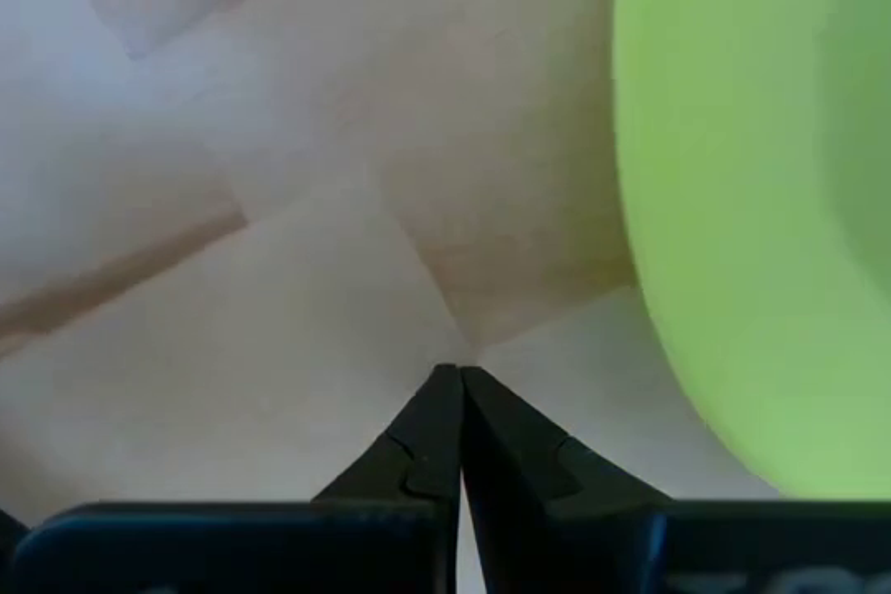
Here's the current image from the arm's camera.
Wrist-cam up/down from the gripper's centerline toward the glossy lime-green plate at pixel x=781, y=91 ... up
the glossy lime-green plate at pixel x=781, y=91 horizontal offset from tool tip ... right: 1.9 inches
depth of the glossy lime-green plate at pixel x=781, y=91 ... 3.4 inches
